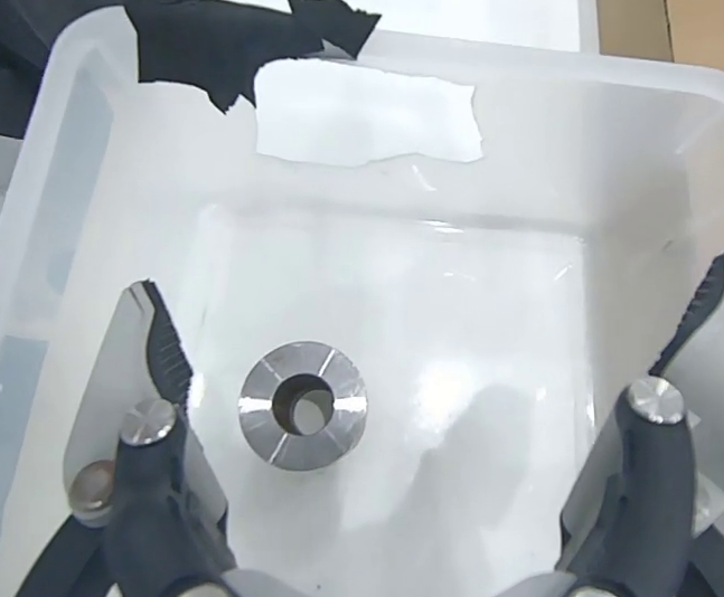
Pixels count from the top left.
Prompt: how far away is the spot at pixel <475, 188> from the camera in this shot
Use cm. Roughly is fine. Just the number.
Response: 21

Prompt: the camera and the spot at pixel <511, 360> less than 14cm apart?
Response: no

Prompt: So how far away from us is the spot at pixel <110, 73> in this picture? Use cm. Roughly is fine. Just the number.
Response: 16

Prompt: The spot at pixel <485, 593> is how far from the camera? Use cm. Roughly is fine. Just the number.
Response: 20

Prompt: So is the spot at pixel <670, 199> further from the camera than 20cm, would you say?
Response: no

